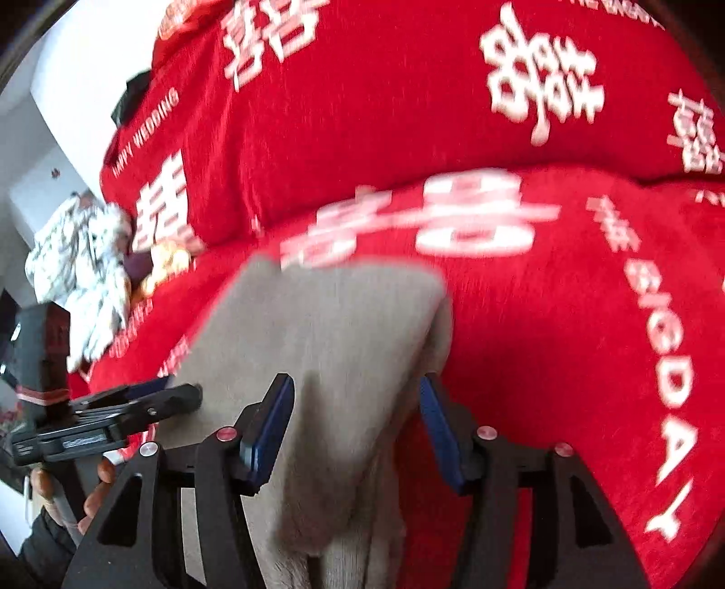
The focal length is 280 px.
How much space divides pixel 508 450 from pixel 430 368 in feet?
0.303

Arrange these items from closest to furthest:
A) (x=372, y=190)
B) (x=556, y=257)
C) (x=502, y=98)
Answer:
1. (x=556, y=257)
2. (x=502, y=98)
3. (x=372, y=190)

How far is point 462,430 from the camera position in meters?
0.077

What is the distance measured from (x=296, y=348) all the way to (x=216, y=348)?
0.073 meters

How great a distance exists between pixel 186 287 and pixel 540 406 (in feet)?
2.092

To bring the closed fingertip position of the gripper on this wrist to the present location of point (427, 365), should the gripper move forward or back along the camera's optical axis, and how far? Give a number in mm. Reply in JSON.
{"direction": "forward", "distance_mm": 27}

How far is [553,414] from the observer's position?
0.118 m

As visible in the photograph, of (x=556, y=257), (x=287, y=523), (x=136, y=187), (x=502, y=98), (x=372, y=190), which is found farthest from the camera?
(x=136, y=187)

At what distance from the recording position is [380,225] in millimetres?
347

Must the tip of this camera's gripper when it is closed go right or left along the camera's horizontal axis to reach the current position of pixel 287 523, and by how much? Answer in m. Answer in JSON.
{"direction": "left", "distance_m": 0.033}

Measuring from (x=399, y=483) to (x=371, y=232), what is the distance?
0.935 feet

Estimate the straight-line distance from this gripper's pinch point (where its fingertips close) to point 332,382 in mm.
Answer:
22

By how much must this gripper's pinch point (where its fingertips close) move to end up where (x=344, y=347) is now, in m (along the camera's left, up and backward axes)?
(0.008, 0.015, -0.029)

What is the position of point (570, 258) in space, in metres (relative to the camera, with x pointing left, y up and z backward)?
(-0.178, 0.042, -0.180)

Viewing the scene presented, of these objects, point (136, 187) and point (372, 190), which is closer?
point (372, 190)

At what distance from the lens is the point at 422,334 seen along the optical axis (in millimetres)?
150

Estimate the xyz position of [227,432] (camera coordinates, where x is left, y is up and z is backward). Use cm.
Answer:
(4.1, -3.9, -7.6)

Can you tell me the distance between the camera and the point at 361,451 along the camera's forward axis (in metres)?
0.121

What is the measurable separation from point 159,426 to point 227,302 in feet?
0.402

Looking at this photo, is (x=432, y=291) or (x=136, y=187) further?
(x=136, y=187)

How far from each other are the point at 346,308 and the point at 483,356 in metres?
0.093

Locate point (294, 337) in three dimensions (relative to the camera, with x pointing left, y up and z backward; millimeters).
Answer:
(40, -18, -178)

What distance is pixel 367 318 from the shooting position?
166 millimetres

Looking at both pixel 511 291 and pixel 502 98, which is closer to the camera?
pixel 511 291

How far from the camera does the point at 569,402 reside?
117mm

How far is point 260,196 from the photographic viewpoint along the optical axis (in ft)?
1.605

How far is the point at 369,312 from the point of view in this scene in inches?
6.61
